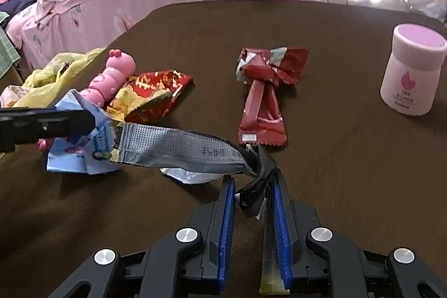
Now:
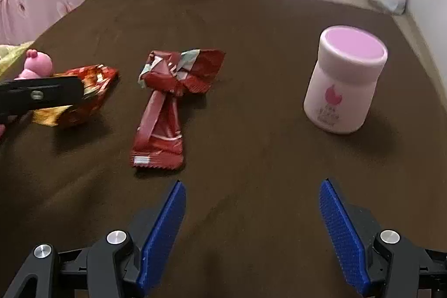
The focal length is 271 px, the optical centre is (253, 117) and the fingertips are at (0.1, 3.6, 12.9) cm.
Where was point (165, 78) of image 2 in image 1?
[264, 69]
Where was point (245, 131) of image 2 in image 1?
[336, 114]
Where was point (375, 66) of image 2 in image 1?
[440, 54]
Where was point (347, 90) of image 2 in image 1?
[418, 75]
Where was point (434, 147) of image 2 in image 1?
out of view
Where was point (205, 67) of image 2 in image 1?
[292, 63]
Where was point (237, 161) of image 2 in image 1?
[333, 138]
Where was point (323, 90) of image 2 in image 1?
[399, 77]
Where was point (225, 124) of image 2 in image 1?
[317, 109]
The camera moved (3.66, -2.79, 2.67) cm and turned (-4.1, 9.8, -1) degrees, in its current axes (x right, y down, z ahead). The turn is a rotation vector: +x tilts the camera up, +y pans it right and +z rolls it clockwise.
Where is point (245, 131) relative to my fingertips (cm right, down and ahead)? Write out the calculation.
Same point in image 1: (336, 114)
Lens distortion: small
With the camera's turn undone = (336, 114) rotated by (4.1, -9.8, 1) degrees = (288, 96)
Parallax in x = 288 - 245 = 43 px
Pixels from centre = 288 - 253 = 35 px
Depth = (focal length * move right - pixels from centre * move ahead) / parallax = (271 * 3.66 - 35 * 2.67) / 43 = (991.86 - 93.45) / 43 = 898.41 / 43 = 20.9 cm
Right of the camera = (x - centre x) * depth / focal length = (245 - 253) * 20.9 / 271 = -0.6 cm
Down from the camera = (y - centre y) * depth / focal length = (131 - 117) * 20.9 / 271 = 1.1 cm
Offset = (right, down, depth) - fingertips = (-0.6, 1.1, 20.9) - (0.1, 3.6, 12.9) = (-0.7, -2.5, 8.0) cm
If I closed now, would that point be between the fingertips? no
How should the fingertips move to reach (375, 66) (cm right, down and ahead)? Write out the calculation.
Same point in image 1: (440, 54)
Lens distortion: too large to triangulate
Estimated depth ~ 16.2 cm
Right of the camera ~ 8.0 cm
Down from the camera ~ -3.3 cm
Offset = (right, down, depth) - fingertips = (8.0, -3.3, 16.2) - (0.1, 3.6, 12.9) = (7.9, -6.9, 3.3) cm
If I closed now, would that point be between the fingertips? no
